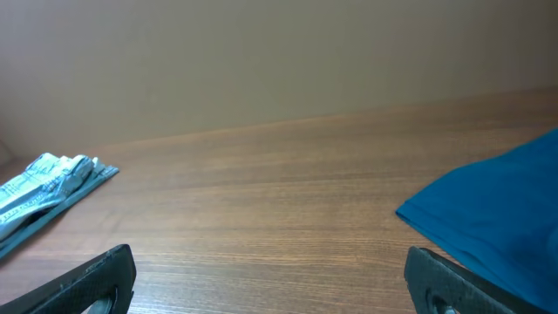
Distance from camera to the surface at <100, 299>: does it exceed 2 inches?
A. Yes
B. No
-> A
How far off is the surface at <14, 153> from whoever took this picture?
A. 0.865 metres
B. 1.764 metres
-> A
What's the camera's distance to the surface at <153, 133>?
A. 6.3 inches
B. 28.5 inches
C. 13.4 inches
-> B
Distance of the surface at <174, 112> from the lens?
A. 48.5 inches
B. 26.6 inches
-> B
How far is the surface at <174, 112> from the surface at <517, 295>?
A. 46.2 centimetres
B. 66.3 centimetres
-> B
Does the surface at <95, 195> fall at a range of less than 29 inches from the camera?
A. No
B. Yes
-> B
